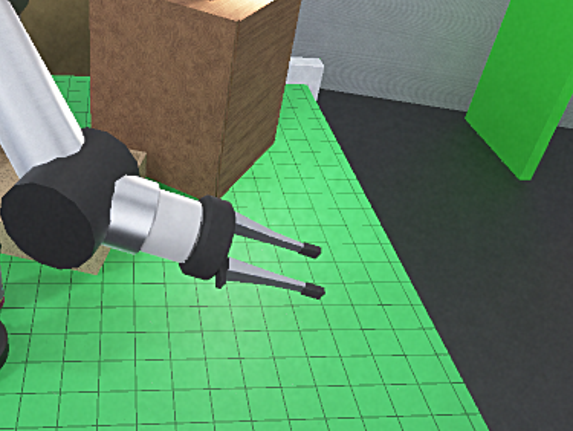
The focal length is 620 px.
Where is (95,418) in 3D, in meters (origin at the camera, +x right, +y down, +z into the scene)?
(-0.269, 0.283, 0.857)

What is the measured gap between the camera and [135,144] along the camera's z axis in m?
1.283

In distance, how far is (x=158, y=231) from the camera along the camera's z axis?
54.7 centimetres

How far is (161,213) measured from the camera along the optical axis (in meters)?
0.548

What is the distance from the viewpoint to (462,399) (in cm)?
101.9

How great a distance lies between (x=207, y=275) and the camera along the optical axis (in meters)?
0.576

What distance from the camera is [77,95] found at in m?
1.543

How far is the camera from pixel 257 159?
4.736ft

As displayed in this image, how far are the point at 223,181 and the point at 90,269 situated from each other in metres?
0.351

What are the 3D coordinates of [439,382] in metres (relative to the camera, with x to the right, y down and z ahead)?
(0.231, 0.258, 1.035)

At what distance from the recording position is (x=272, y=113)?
141.8cm

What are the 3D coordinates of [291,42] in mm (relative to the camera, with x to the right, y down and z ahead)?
(7, -379, 1344)

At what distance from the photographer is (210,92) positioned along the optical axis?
1.139 metres
